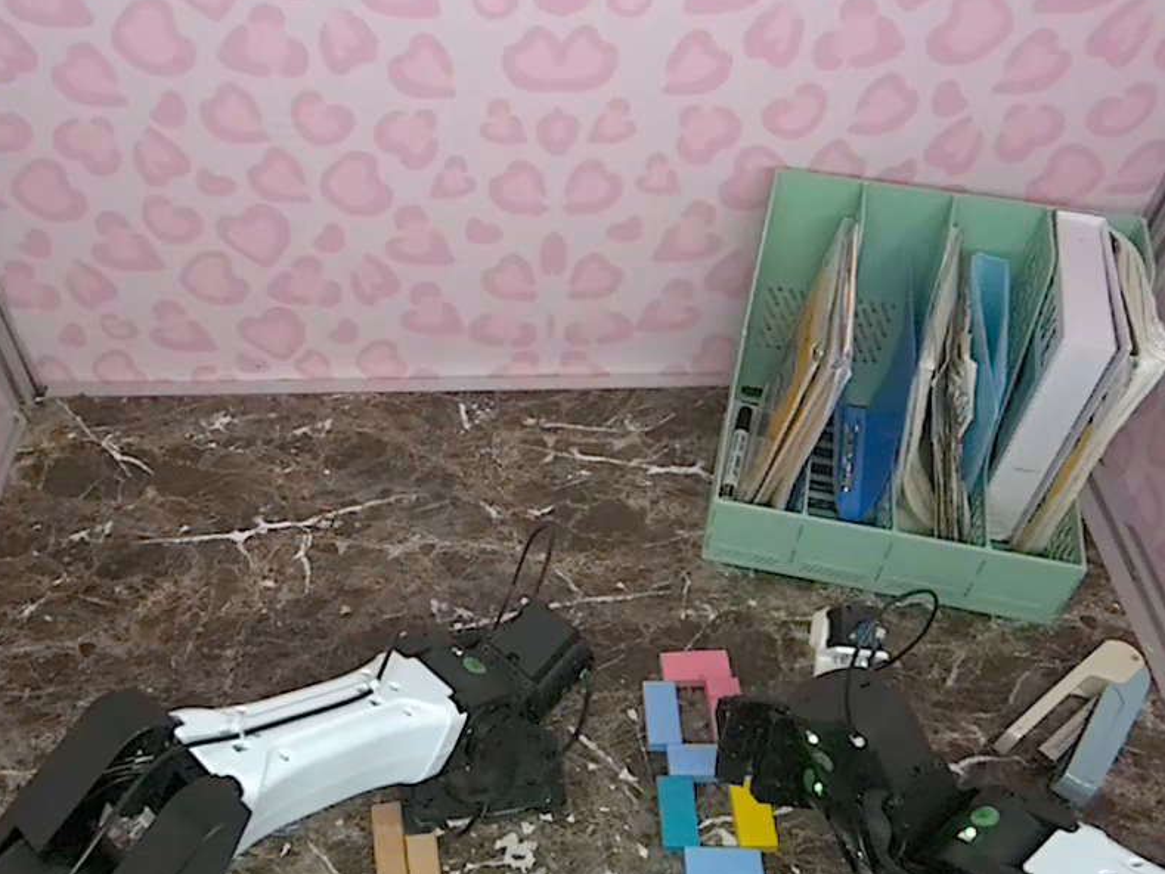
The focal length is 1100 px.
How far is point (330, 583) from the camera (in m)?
1.075
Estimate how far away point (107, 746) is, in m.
0.490
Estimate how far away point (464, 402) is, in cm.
123.4
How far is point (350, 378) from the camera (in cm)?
126.7
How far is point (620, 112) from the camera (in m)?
1.033
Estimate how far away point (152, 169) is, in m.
1.073
